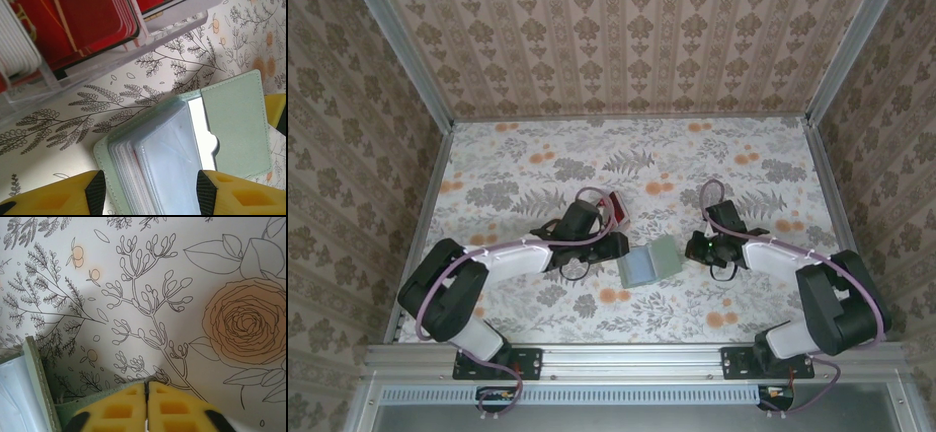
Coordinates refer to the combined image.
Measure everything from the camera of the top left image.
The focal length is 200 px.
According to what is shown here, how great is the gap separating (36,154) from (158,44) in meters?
0.085

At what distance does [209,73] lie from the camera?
0.190m

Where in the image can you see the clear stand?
(110, 57)

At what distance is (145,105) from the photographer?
14.6cm

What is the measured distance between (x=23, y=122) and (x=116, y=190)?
0.071 m

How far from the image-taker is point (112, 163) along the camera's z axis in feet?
0.418

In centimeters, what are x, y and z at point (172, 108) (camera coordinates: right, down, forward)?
(2.2, 0.1, 14.7)

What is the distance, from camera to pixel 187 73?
0.170 m

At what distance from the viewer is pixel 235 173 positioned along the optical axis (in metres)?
0.179

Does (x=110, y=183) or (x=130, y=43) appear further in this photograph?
(x=110, y=183)

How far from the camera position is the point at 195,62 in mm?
177

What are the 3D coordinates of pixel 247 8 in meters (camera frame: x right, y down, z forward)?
(0.123, -0.117, 0.225)

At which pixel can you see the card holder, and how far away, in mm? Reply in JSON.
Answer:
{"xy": [186, 152], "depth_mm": 145}

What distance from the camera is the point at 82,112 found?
118 millimetres

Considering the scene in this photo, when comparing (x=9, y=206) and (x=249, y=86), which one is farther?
(x=249, y=86)

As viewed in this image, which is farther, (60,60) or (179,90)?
(179,90)

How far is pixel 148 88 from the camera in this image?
14.6 centimetres

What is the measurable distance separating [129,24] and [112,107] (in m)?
0.074

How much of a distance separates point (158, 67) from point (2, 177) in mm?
117

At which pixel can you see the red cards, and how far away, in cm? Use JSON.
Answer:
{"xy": [95, 17], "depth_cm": 6.1}
